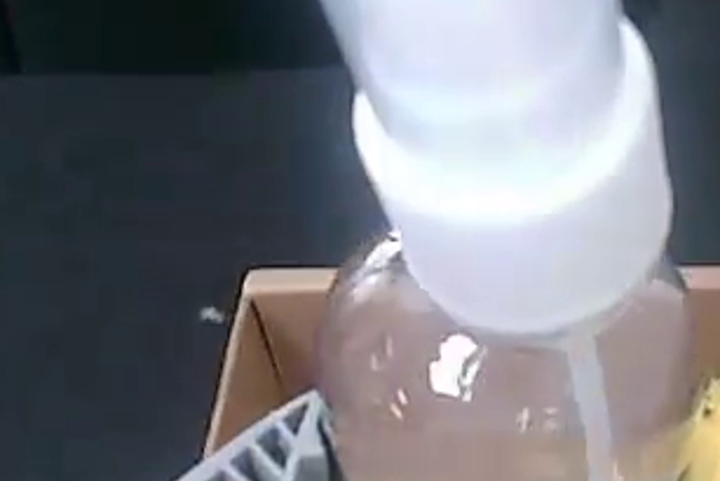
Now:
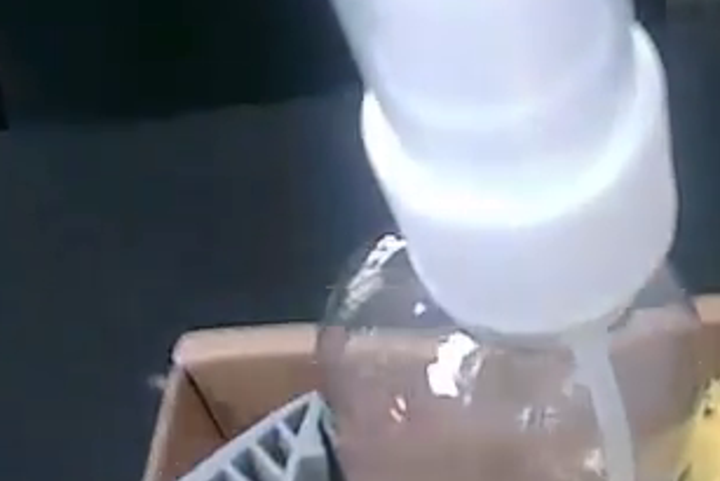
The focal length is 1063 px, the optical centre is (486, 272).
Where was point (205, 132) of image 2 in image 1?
[240, 94]
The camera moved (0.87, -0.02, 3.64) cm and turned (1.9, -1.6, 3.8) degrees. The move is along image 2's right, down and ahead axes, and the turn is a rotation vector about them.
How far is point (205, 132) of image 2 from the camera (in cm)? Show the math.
Same point in image 1: (240, 94)
Lens distortion: small
Without the rotation = (240, 94) rotated by (-1.9, 1.6, -3.8) degrees = (262, 147)
Parallax in x = 262 − 205 = 57 px
Pixels from centre = 262 − 486 = -224 px
Depth = (focal length × move right − pixels from centre × move ahead) / parallax = (1063 × 0.87 − (-224) × 3.64) / 57 = (924.81 − (-815.36)) / 57 = 1740.17 / 57 = 30.5 cm
